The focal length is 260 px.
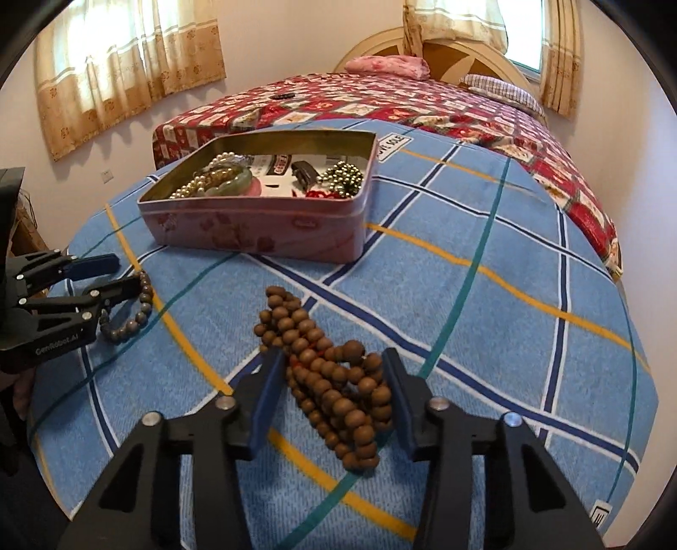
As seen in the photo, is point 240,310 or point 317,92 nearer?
point 240,310

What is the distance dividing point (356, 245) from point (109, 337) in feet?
0.624

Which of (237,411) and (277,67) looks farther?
(277,67)

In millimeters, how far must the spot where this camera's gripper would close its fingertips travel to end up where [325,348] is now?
21

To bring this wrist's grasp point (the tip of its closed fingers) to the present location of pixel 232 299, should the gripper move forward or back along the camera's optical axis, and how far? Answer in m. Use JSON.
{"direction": "forward", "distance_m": 0.030}

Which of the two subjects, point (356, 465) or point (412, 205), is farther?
point (412, 205)

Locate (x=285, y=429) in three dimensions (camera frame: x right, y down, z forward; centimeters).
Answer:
(-2.1, 6.5, 10.7)

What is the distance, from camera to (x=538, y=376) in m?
0.107

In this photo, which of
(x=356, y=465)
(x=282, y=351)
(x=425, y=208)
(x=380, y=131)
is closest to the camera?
(x=356, y=465)

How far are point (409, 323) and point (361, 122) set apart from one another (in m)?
0.363

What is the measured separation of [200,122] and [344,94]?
18.37 inches

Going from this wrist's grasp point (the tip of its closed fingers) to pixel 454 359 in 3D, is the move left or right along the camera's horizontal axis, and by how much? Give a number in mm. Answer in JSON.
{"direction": "right", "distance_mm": 64}

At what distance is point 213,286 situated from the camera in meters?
0.167

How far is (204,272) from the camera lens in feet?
0.579

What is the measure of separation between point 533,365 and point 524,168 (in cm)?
37.3

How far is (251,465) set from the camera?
0.306 feet

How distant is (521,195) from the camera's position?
0.215m

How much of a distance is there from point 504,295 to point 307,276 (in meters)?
0.132

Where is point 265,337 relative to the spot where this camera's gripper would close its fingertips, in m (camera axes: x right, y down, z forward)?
(-0.035, -0.011, 0.001)

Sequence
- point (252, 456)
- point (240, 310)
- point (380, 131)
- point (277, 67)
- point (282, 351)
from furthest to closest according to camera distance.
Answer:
point (277, 67), point (380, 131), point (240, 310), point (282, 351), point (252, 456)

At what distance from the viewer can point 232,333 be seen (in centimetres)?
14.4

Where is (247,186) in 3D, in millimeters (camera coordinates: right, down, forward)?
(-79, -96, 224)

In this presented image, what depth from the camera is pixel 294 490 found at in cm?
8.5

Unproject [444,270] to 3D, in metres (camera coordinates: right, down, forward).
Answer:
(0.076, -0.012, 0.162)

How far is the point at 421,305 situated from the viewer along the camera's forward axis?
0.146 metres

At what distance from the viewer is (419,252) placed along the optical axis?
0.175 metres

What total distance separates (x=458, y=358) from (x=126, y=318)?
0.729 feet
